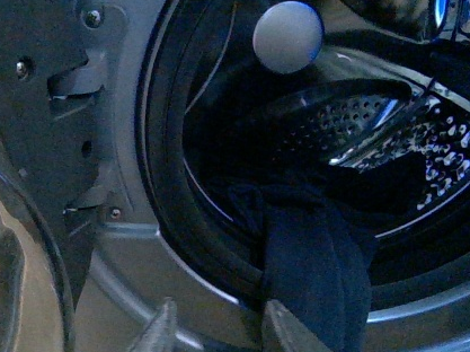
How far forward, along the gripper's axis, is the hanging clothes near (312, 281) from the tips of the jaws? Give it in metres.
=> Approx. 0.264 meters.
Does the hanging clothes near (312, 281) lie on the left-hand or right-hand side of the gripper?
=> Going by the photo, right.
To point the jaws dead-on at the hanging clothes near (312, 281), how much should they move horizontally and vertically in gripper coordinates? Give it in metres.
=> Go 0.123 meters to the right and 0.186 meters down.
